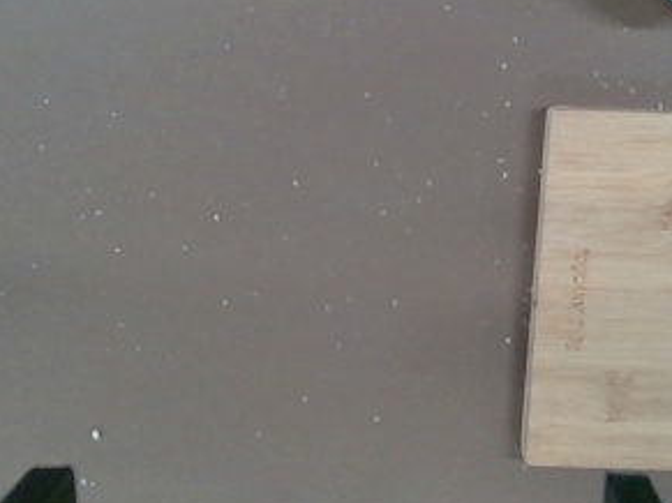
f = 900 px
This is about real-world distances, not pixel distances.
Determine the distance from the spot at pixel (118,215) to the spot at pixel (144,441). No need to be exact. Use a full sentence.
As the crow flies, the spot at pixel (118,215) to the spot at pixel (144,441) is 157 millimetres.
Judge whether the spot at pixel (144,441) lies more than 1000 millimetres away from the camera.
no
Could you estimate how far the spot at pixel (88,305) is from the camera? No need to be exact. Use a full sentence.
The z-distance from the camera to the spot at pixel (88,305) is 598 millimetres.
Give me the range from the camera to the spot at pixel (571,171). No need to be exact. Use a full sentence.
The spot at pixel (571,171) is at a depth of 535 millimetres.
What's the length of the vector from the spot at pixel (26,109) to the spot at pixel (88,305)? No need to be exact. Use a full sentence.
The spot at pixel (26,109) and the spot at pixel (88,305) sit about 131 millimetres from each other.
Find the real distance, not the image one, between the spot at pixel (458,158) and the spot at pixel (451,224). No need to be exact. Use a full sentence.
From the spot at pixel (458,158) to the spot at pixel (451,224) it is 43 millimetres.
does the spot at pixel (118,215) exceed 400 millimetres in distance from the camera
yes
